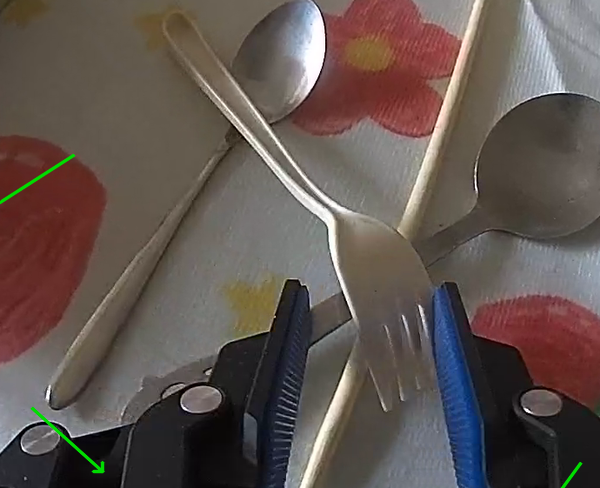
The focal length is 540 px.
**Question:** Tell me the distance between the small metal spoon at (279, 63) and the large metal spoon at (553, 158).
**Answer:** 8.9 centimetres.

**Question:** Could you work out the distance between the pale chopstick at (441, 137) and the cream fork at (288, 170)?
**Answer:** 4.7 centimetres.

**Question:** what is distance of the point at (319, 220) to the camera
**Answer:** 15.2 centimetres.

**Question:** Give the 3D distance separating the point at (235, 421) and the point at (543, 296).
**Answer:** 9.8 centimetres.

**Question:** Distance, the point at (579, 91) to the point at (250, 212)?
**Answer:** 12.1 centimetres.

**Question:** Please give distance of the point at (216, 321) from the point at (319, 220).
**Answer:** 4.1 centimetres.

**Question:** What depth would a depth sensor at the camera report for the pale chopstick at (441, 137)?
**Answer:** 15.6 centimetres.

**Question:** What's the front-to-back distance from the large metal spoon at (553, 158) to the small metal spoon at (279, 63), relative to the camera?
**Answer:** 2.3 centimetres.

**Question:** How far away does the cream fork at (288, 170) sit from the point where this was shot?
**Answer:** 15.8 centimetres.

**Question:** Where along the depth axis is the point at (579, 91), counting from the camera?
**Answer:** 16.5 centimetres.

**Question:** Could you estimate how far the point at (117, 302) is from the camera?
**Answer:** 14.6 centimetres.

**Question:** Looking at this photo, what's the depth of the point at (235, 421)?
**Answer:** 8.4 centimetres.

